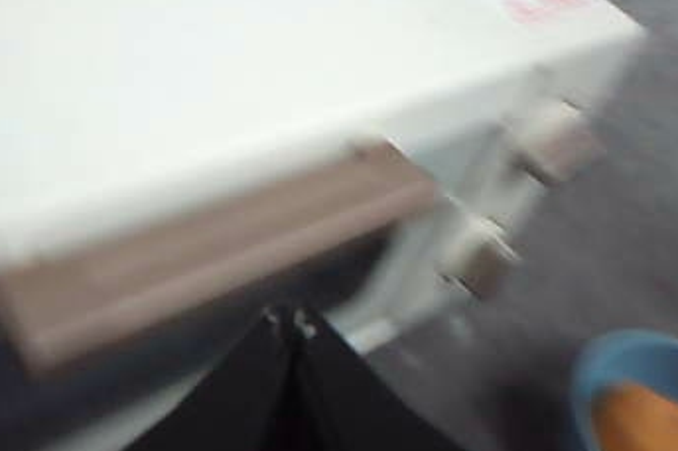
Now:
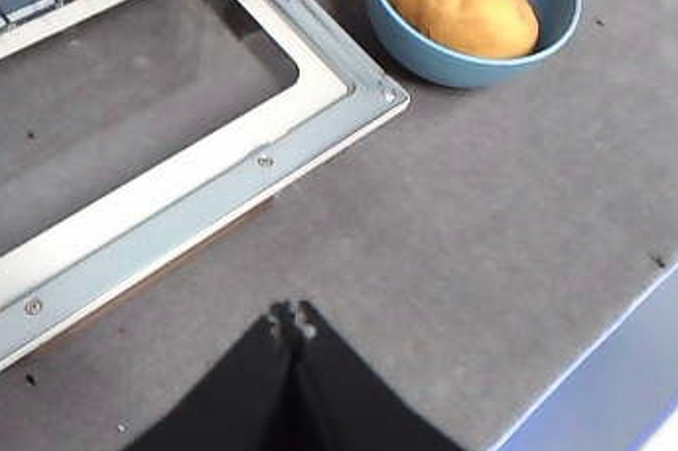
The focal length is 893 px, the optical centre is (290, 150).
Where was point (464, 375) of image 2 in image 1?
out of view
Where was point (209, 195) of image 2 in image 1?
out of view
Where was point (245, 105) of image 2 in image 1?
out of view
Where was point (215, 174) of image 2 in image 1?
out of view
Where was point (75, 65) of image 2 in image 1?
out of view
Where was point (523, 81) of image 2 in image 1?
out of view
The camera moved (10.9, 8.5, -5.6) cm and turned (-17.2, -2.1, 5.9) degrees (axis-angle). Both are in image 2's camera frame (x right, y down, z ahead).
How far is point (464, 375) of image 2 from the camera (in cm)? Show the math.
Match in image 1: out of view, so can't triangulate
Estimated depth ≈ 42.0 cm
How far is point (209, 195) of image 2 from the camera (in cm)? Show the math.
Match in image 1: out of view, so can't triangulate
Estimated depth ≈ 39.4 cm
